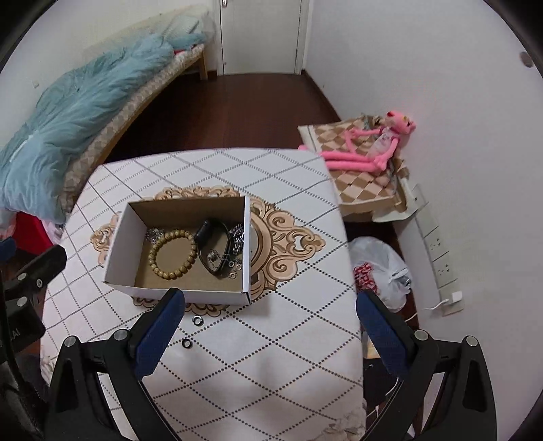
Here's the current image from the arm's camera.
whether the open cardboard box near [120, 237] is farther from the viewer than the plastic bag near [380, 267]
No
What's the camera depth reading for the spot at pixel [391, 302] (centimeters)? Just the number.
55.7
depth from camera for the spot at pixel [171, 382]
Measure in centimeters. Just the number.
19.2
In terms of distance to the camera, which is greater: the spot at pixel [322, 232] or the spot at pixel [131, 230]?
spot at pixel [322, 232]
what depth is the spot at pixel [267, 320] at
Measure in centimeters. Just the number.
24.5
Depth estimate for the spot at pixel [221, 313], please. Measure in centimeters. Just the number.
24.7
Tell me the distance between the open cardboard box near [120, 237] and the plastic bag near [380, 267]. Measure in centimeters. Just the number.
65.1
